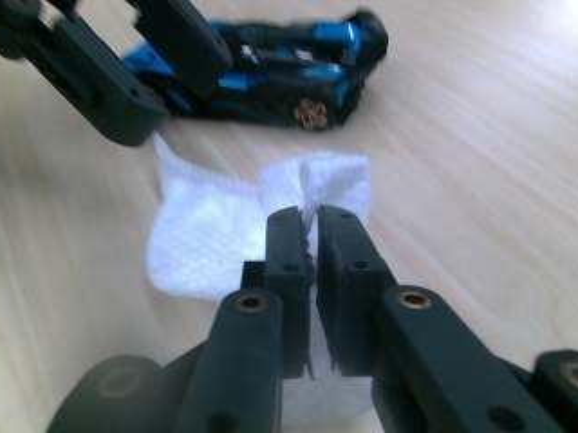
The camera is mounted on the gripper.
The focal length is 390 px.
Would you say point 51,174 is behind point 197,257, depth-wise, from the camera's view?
Yep
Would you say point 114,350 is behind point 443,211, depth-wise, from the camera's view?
Nope
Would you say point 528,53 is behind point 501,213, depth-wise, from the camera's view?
Yep
